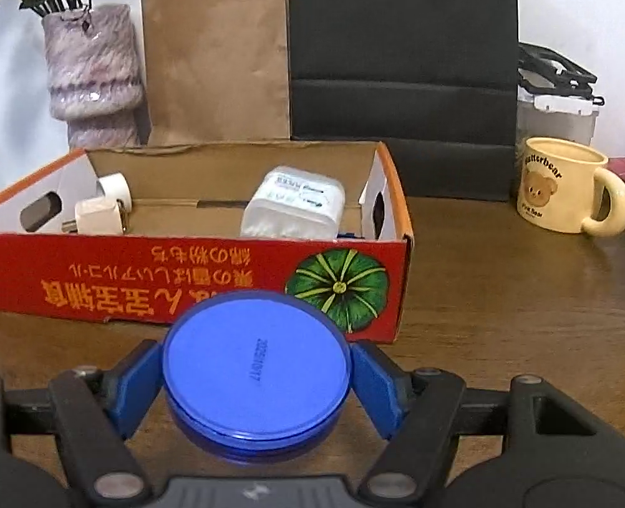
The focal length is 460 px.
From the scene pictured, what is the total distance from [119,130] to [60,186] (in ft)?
0.60

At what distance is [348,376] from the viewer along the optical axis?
5.30 inches

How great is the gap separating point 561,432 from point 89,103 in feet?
1.95

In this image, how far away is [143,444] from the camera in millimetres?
206

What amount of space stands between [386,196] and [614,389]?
8.48 inches

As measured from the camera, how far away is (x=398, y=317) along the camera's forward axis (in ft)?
0.90

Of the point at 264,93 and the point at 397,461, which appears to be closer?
the point at 397,461

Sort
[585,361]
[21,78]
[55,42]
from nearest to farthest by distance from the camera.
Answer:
[585,361]
[55,42]
[21,78]

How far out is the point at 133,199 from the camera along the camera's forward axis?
0.49 metres

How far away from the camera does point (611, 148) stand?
0.57m

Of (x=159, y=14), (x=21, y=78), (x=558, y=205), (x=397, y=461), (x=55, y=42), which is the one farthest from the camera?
(x=21, y=78)

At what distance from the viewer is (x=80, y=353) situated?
0.27 meters

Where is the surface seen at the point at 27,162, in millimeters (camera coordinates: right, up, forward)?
(-510, 164, 711)

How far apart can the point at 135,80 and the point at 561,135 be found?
21.50 inches

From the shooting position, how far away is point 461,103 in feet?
1.54

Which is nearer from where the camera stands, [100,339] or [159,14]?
[100,339]

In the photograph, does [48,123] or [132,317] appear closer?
[132,317]

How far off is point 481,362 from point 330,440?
108mm

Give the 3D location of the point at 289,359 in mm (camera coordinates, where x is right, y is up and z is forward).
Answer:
(-6, -32, 137)

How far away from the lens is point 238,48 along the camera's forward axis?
520mm

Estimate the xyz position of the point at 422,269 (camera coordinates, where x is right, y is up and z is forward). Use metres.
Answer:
(0.089, -0.013, 0.367)

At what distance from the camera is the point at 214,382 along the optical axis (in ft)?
0.42

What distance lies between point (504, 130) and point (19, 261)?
1.577 ft
